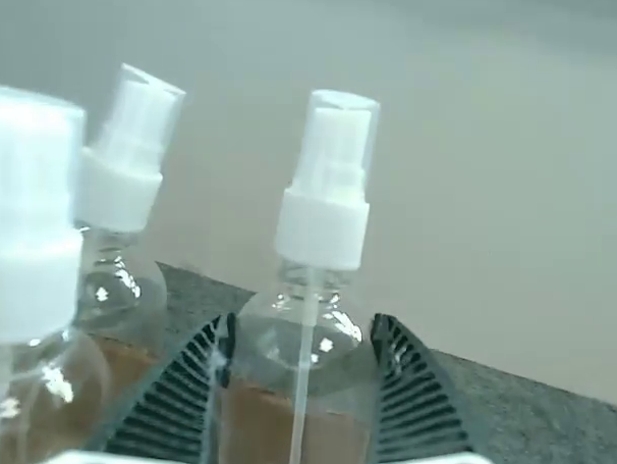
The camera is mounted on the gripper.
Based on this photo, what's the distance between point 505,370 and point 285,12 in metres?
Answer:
0.275
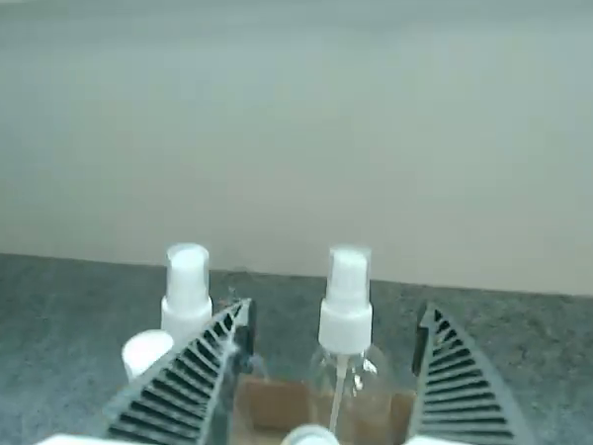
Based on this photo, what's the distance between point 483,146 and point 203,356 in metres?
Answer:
0.279
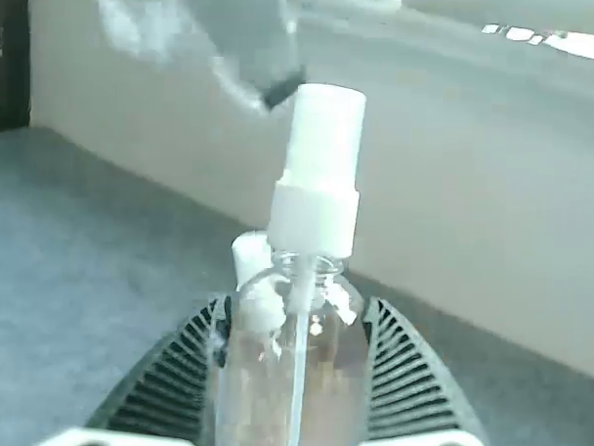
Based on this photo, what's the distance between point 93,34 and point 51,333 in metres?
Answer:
0.441
